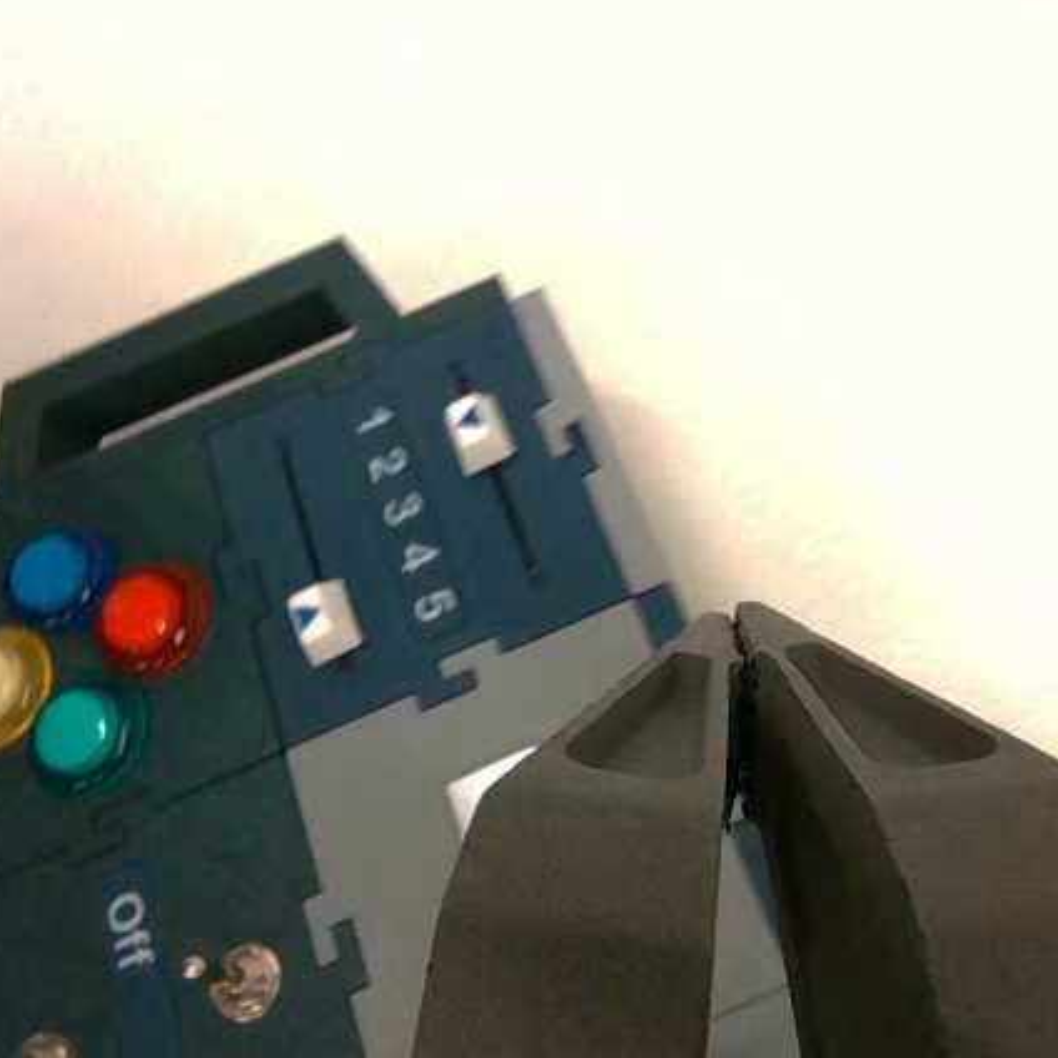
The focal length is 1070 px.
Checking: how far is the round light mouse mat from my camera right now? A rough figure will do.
not found
Locate a red button and estimate the distance from the camera (cm).
(150, 615), 28 cm
